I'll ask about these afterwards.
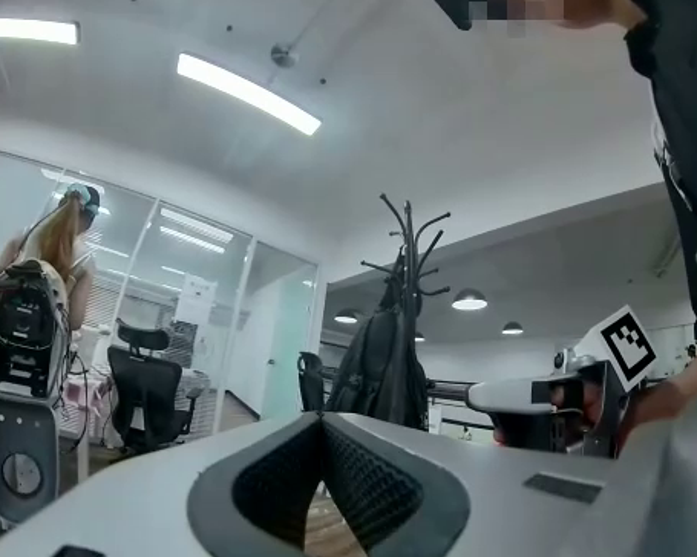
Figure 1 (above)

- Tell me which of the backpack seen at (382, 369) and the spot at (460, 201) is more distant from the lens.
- From the camera's viewpoint, the farther of the backpack seen at (382, 369) and the spot at (460, 201) is the spot at (460, 201).
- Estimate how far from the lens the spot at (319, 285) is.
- In camera coordinates, the spot at (319, 285) has a depth of 9.4 ft.
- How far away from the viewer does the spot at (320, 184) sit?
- Relative to the camera, the spot at (320, 184) sits at a depth of 9.4 ft.
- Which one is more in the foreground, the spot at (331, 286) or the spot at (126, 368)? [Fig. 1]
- From the camera's viewpoint, the closer of the spot at (331, 286) and the spot at (126, 368) is the spot at (126, 368).
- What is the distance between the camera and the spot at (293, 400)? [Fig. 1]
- As far as I can tell, the spot at (293, 400) is 7.8 ft from the camera.
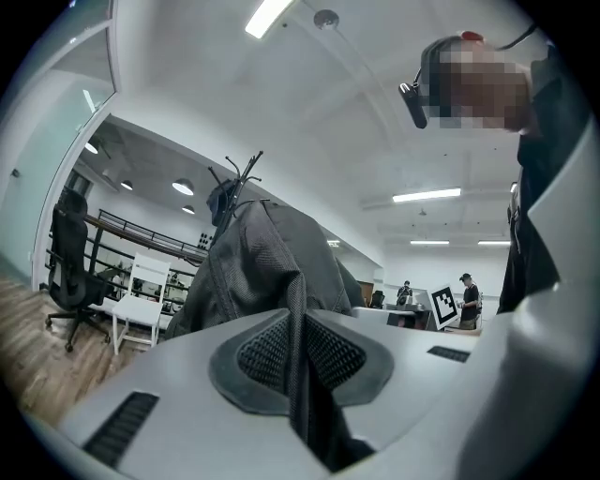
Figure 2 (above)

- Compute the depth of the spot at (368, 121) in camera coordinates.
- In camera coordinates, the spot at (368, 121) has a depth of 5.8 ft.
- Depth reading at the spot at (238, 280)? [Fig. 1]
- The distance from the camera to the spot at (238, 280) comes out to 7.3 ft.
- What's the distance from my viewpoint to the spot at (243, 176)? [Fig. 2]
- The distance from the camera to the spot at (243, 176) comes out to 2.4 ft.
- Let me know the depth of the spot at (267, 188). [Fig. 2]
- The image puts the spot at (267, 188) at a depth of 6.4 ft.
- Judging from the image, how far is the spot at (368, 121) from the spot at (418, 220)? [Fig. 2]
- distance from the spot at (368, 121) to the spot at (418, 220) is roughly 10.6 ft
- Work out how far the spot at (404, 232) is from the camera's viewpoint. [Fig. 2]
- The depth at the spot at (404, 232) is 14.1 ft.
